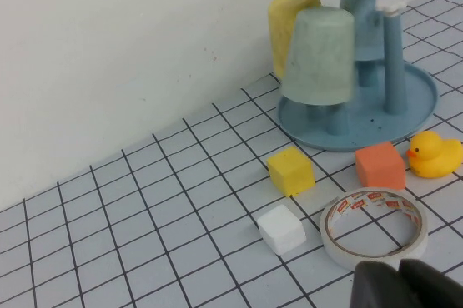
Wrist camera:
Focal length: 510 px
Width of the white block please. Use millimeters. Reply in plain English.
Approximately 37 millimetres.
